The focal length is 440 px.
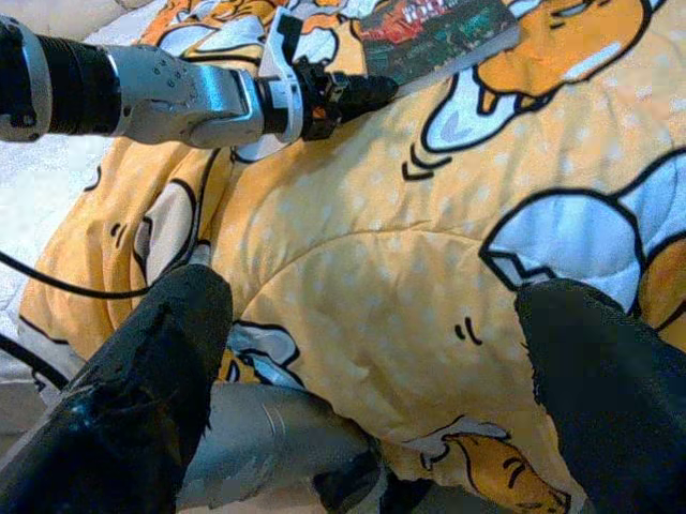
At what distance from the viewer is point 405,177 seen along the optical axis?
0.359 meters

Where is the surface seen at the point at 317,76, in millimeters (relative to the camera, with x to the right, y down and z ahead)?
(-20, -153, 373)

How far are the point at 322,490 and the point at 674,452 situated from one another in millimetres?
478

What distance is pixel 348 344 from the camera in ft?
1.271

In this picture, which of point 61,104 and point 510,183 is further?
point 510,183

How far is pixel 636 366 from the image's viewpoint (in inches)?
2.58

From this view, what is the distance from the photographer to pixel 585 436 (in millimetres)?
76

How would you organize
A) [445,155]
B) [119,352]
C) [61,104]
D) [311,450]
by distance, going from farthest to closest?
[311,450] → [445,155] → [61,104] → [119,352]

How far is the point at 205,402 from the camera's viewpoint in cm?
8.0

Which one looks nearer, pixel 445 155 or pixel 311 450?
pixel 445 155

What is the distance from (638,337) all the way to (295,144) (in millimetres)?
403

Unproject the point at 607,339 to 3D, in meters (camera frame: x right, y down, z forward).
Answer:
(0.044, 0.014, 0.072)

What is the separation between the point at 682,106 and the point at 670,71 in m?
0.033

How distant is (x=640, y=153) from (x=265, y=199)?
0.301 metres

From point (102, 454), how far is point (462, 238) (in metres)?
0.300

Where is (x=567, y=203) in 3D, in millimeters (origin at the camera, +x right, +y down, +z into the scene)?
(156, -34, 298)

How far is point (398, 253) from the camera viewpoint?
0.346m

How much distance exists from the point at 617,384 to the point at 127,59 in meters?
0.301

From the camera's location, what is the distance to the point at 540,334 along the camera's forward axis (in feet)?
0.302

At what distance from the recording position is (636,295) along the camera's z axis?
0.297 m

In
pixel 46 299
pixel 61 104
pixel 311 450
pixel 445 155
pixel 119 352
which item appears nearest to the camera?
pixel 119 352

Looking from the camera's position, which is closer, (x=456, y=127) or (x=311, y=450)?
(x=456, y=127)

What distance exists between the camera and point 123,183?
1.518 ft
